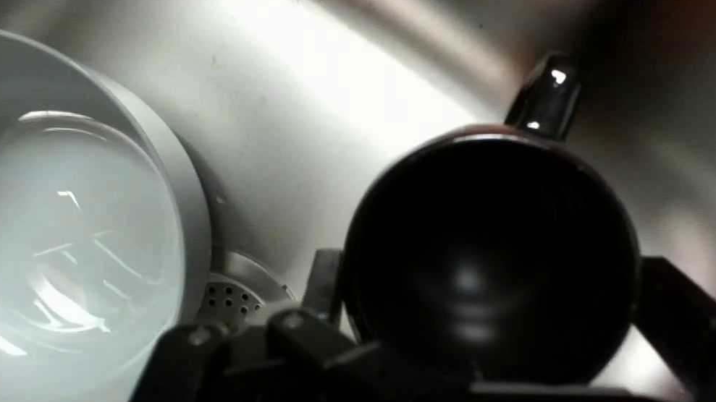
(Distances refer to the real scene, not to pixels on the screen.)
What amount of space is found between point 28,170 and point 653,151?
305mm

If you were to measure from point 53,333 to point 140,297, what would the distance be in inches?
2.00

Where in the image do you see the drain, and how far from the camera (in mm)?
(236, 296), 272 mm

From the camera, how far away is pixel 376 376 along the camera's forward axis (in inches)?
3.49

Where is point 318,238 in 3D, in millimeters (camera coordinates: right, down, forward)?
(-20, 19, 266)

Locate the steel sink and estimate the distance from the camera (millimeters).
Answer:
(287,105), 266 millimeters

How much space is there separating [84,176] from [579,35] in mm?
251

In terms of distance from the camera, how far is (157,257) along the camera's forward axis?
0.275 meters

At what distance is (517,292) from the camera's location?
0.177m

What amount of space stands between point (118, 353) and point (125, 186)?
0.278 feet

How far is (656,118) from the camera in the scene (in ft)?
0.764

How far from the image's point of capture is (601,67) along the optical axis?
0.237m

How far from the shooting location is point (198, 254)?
0.232 meters

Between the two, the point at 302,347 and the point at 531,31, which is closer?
the point at 302,347

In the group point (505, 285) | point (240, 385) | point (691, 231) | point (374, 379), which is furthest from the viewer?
point (691, 231)

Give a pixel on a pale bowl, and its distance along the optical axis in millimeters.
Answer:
[39, 249], 282 millimeters

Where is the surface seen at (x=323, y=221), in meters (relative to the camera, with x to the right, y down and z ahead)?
(-0.017, 0.010, 0.265)

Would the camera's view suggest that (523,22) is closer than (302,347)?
No

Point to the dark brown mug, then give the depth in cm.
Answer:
(489,199), 17.6 cm

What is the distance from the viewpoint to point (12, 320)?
0.282 meters

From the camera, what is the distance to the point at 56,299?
0.282 metres
